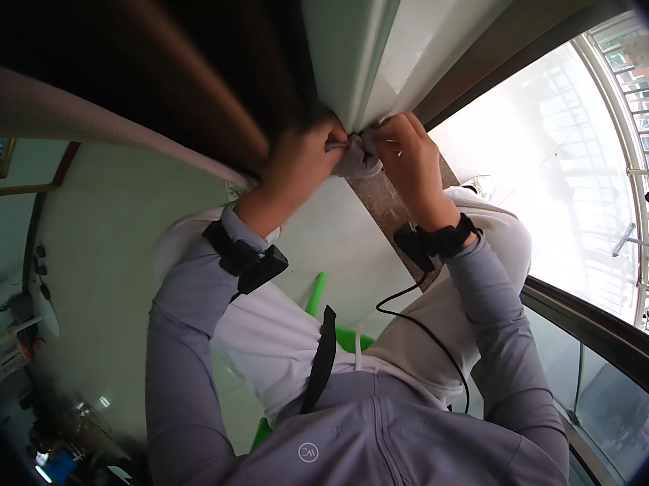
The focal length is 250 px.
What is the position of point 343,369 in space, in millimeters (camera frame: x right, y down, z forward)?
(29, 208, 373)

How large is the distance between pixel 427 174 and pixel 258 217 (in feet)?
0.605

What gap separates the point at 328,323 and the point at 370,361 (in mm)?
115

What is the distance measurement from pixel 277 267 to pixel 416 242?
6.99 inches

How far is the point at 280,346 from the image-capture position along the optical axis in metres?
0.344

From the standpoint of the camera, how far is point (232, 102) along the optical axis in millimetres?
122

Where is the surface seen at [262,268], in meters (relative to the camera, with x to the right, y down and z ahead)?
(-0.074, 0.030, 0.291)

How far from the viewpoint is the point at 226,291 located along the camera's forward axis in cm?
26.7

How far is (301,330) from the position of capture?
0.376m

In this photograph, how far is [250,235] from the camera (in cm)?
24.8

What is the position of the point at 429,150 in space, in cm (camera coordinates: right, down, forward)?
(10.8, -9.6, 22.9)

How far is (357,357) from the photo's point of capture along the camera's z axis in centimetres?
38.6

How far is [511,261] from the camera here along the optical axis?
27.6 cm

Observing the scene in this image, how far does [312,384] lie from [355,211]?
498 mm

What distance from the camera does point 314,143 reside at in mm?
231

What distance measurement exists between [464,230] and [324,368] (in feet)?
0.941

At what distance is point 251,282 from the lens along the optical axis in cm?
29.7

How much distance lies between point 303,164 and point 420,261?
0.197 m
